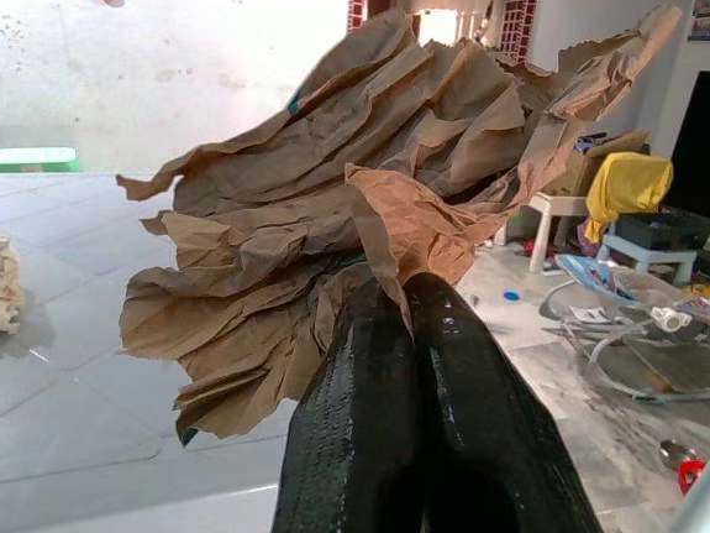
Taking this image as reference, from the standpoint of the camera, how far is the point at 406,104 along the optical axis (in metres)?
0.148

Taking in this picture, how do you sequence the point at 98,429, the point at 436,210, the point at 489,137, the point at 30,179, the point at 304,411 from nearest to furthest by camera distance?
the point at 304,411 → the point at 436,210 → the point at 489,137 → the point at 98,429 → the point at 30,179

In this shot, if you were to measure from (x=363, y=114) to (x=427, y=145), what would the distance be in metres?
0.025

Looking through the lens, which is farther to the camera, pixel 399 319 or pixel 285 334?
pixel 285 334

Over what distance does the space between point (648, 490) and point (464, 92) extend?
139.6 centimetres

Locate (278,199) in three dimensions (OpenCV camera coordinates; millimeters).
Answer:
(-23, -20, 151)

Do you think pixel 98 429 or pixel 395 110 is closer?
pixel 395 110

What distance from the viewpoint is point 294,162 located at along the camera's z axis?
152 millimetres

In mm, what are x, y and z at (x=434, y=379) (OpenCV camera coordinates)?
(10, 14, 63)

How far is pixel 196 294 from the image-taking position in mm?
135

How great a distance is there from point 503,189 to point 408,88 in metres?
0.049

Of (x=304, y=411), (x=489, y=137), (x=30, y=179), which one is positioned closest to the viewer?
(x=304, y=411)

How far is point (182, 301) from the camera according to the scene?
0.139 metres

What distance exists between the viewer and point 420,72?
0.146m

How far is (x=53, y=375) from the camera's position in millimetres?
352

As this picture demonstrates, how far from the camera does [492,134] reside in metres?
0.128

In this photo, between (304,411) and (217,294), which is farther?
(217,294)

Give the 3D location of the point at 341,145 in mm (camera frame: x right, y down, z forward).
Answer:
(-4, -36, 150)

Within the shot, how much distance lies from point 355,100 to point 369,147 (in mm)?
17

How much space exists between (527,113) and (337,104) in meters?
0.058

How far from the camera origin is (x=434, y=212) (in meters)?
0.102

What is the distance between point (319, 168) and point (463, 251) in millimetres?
53

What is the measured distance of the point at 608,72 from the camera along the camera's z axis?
110mm
